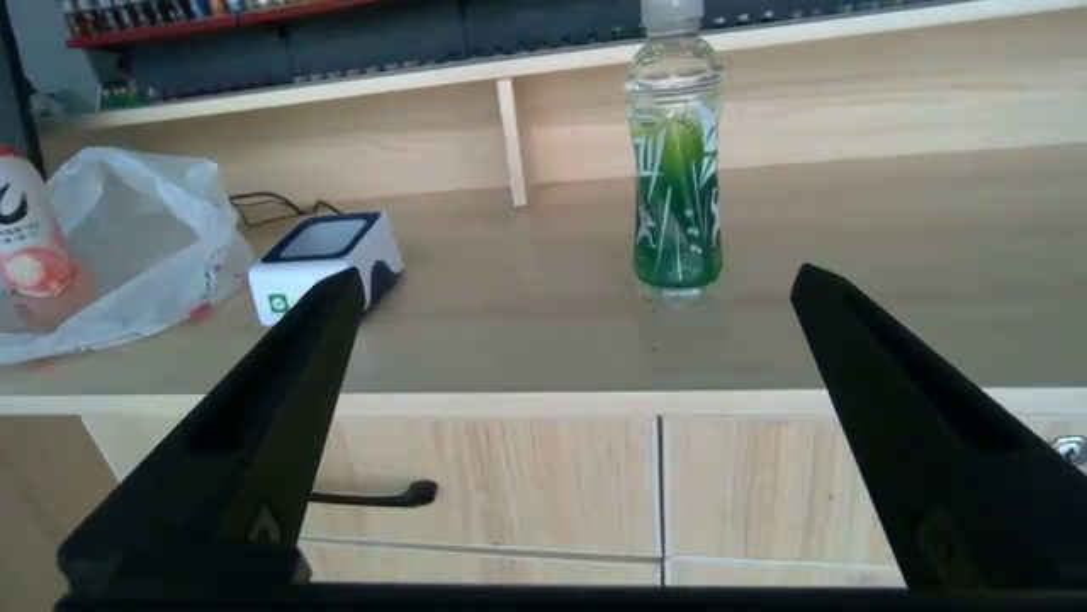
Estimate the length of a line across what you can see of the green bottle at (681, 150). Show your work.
Physical size ≈ 5.8 cm
Edges: (634, 150), (717, 150)
Size in pixels = 717 - 634 = 83 px
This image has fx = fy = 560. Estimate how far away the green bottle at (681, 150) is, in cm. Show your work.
Distance from the camera = focal length * physical size / size in pixels = 560 * 5.8 / 83 = 39.1 cm
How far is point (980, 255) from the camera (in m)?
0.468
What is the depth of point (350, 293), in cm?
11.3
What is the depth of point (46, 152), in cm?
82.2
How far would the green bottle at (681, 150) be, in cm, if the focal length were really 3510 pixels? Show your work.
Distance from the camera = focal length * physical size / size in pixels = 3510 * 5.8 / 83 = 245.3 cm
